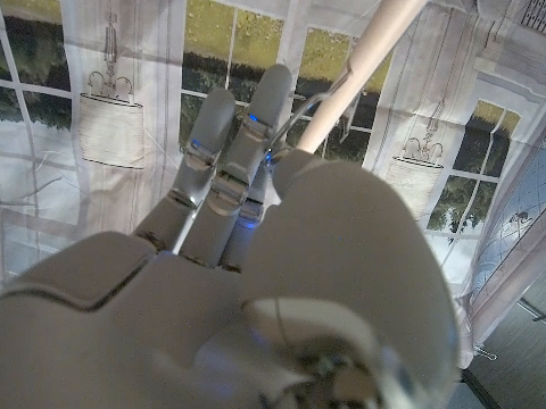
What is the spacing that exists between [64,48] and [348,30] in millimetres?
460

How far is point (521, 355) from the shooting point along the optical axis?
1584mm

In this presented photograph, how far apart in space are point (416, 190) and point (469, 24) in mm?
264

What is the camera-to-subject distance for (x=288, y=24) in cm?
41.8

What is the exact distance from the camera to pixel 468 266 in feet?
2.12

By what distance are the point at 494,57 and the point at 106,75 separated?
67.7 centimetres

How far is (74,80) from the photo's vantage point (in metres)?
0.41

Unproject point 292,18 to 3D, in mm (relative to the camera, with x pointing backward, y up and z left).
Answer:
(-416, 272, -29)

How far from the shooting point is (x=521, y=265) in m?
0.77

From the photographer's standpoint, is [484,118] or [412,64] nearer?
[412,64]

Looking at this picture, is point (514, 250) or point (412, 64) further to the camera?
point (514, 250)

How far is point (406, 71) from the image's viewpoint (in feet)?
1.52

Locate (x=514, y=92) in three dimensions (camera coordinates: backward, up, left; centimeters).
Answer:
(-54.6, 19.8, -46.0)

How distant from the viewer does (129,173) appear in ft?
1.53

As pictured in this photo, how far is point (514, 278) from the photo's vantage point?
78.8 cm

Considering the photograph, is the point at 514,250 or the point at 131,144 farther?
the point at 514,250

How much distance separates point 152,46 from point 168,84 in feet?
0.18

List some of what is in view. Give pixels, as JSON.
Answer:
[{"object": "slat", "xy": [371, 46]}]
